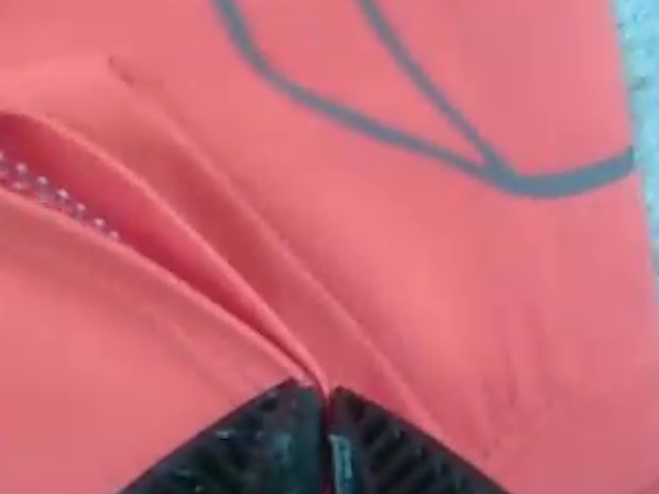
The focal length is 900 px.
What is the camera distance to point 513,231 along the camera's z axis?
15.4 cm

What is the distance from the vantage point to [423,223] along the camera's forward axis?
0.15 m

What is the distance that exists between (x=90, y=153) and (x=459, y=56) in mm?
60

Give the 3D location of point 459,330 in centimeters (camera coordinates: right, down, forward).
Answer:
(2.3, 1.5, 15.5)

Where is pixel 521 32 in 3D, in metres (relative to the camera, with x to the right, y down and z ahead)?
(0.031, -0.035, 0.146)

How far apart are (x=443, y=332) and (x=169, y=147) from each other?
55mm

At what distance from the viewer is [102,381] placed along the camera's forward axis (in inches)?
5.93

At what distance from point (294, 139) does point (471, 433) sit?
6.1 centimetres

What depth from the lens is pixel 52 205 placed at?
0.14 m

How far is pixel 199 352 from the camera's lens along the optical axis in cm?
15.0

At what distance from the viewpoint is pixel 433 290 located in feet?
0.50

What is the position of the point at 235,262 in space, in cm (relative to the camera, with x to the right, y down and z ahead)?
(-1.5, 0.3, 14.8)

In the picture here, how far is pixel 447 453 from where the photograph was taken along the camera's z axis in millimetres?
114

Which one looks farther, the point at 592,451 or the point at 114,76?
the point at 592,451

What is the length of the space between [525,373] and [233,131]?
6.6cm

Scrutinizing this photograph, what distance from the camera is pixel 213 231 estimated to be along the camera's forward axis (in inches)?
5.77

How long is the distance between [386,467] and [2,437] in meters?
0.07

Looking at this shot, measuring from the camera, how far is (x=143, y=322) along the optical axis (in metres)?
0.15
